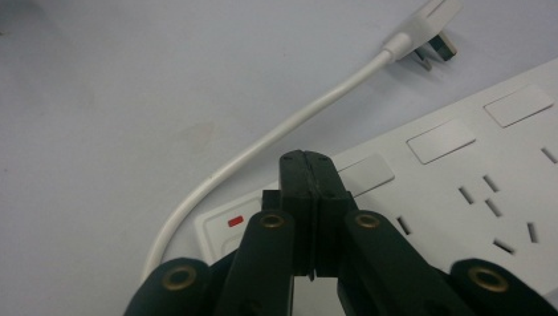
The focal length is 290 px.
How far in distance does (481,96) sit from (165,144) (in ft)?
0.58

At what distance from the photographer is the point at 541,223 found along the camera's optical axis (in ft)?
0.39

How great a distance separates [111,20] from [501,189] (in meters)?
0.28

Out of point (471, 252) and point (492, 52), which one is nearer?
point (471, 252)

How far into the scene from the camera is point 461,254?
11.6 cm

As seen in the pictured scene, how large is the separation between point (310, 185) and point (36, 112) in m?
0.21

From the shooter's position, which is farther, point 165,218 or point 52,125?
point 52,125

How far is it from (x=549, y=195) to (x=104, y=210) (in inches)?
8.65

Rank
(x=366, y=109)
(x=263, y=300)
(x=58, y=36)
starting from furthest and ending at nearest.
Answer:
(x=58, y=36), (x=366, y=109), (x=263, y=300)

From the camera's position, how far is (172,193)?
0.16 m

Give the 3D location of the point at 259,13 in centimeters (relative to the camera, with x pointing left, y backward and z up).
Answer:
(1.5, -22.0, 11.0)

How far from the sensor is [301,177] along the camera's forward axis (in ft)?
0.28

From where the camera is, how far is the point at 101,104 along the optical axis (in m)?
0.20

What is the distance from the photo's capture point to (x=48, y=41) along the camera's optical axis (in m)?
0.23

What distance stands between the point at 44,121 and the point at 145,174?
90mm

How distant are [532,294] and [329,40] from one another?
0.18m

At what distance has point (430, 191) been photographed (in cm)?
12.7

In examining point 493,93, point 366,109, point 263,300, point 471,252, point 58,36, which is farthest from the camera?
point 58,36

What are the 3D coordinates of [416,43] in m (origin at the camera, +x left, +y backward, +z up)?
(-0.080, -0.166, 0.067)

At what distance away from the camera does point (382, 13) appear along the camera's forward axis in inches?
8.25

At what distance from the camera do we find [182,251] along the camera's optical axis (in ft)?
0.49

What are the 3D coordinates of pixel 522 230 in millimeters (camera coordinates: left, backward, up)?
(-100, -118, -30)

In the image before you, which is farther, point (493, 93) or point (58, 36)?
point (58, 36)
